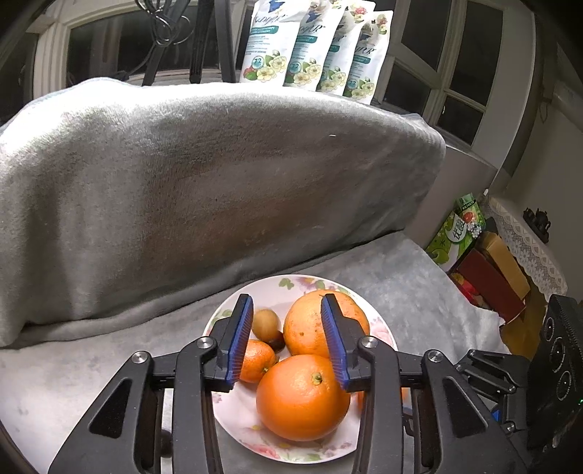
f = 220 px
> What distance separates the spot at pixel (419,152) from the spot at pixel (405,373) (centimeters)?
Looks like 29.1 cm.
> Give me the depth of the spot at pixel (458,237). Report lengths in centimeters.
55.3 cm from the camera.
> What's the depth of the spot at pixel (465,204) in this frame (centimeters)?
It's 51.8 cm away.
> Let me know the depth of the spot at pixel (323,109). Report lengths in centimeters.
Around 15.5 cm.
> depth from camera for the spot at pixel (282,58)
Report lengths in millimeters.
Close to 241 mm.
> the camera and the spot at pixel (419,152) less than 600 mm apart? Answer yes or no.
yes
